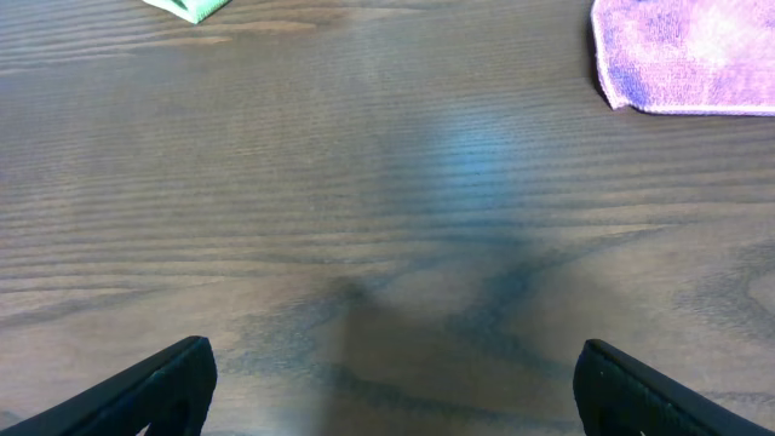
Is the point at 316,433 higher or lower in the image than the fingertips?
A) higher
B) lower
B) lower
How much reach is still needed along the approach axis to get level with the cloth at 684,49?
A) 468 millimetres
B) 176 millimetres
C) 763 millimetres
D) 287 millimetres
B) 176 millimetres
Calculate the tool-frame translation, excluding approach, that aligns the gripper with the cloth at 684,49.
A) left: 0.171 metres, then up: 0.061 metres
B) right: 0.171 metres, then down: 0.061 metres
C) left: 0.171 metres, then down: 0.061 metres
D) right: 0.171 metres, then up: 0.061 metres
D) right: 0.171 metres, then up: 0.061 metres
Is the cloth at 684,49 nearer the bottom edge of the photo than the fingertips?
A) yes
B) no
B) no
